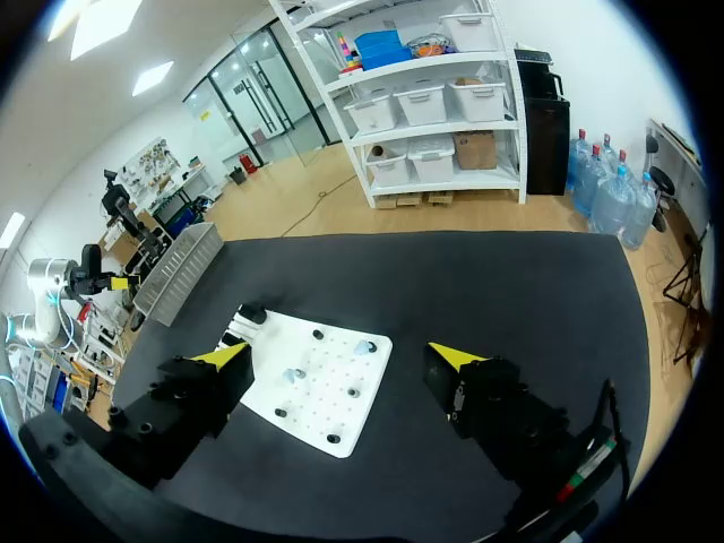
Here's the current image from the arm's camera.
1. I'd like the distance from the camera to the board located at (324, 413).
Estimated at 9.5 inches.
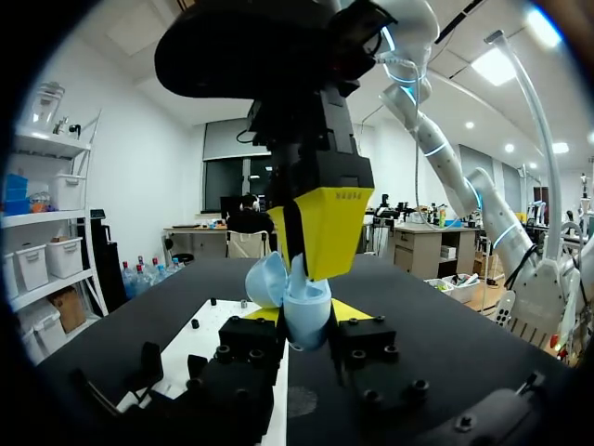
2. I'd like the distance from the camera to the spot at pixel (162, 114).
Estimated at 72.4 inches.
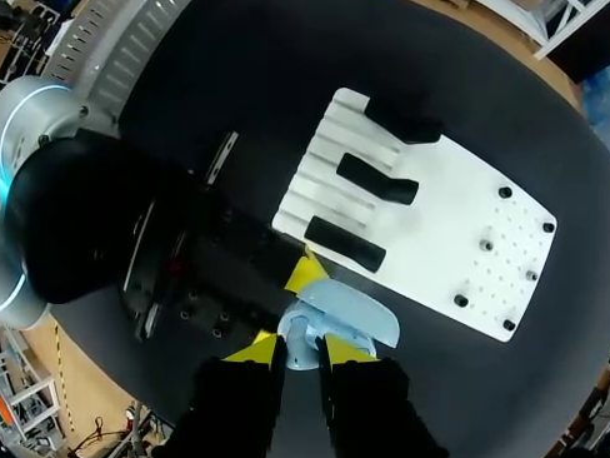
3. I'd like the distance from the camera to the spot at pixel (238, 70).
Estimated at 9.9 inches.
